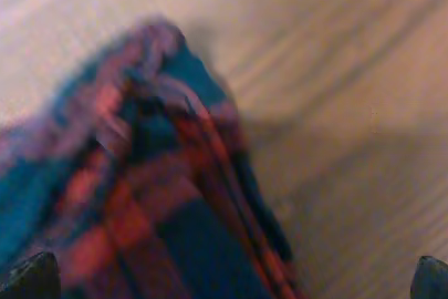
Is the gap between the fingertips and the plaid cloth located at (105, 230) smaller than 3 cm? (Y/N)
N.
